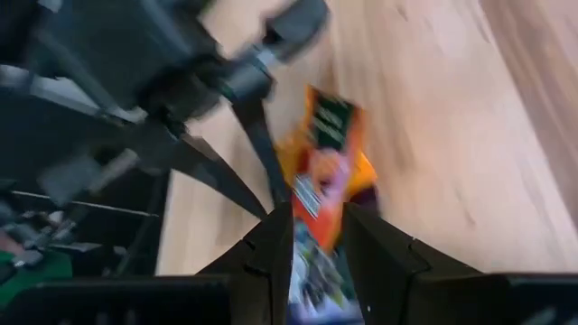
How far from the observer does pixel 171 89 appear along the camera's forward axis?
0.153m

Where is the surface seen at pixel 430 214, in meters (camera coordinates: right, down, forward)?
(0.062, 0.023, 0.133)

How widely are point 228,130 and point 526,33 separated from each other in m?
0.228

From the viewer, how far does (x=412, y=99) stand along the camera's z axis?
158mm

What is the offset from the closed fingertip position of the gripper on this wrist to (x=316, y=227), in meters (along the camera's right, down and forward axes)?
(0.002, 0.016, 0.052)

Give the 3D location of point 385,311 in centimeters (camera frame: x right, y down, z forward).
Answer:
(2.2, 3.5, 6.9)

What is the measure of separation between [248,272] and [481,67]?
14.4 cm

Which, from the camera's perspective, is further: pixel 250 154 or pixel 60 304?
pixel 250 154

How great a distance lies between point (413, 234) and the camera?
0.445ft

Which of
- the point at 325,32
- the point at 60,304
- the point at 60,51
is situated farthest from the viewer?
the point at 325,32

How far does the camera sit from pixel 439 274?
0.184 feet

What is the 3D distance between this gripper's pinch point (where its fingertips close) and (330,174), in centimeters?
5.2

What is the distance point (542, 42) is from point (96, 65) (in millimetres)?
178

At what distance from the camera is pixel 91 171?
154 millimetres

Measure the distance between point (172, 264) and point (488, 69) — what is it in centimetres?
28.6

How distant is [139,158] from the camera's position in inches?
6.40

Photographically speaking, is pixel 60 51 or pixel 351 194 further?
pixel 351 194

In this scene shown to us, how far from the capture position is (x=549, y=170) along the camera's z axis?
0.109 metres

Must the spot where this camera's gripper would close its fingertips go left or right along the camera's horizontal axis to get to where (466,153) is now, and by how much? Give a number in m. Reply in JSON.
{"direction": "right", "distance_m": 0.067}

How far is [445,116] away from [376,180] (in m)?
0.047

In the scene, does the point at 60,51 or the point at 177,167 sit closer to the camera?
the point at 60,51

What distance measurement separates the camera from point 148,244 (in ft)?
1.053

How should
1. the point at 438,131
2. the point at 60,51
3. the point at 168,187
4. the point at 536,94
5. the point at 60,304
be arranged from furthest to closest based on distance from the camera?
the point at 168,187
the point at 438,131
the point at 536,94
the point at 60,51
the point at 60,304

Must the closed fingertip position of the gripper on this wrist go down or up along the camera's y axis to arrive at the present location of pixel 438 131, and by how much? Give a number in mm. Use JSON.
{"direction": "up", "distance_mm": 34}

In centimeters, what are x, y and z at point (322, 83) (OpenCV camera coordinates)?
(2.1, -5.8, 21.2)

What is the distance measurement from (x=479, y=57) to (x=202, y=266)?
23.8 centimetres

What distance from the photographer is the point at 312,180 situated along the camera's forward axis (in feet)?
0.547
